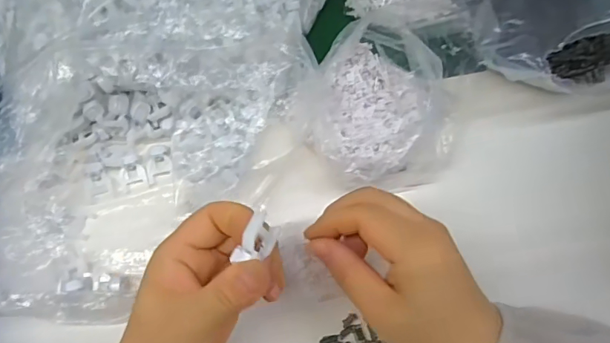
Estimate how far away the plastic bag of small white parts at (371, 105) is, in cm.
35.9
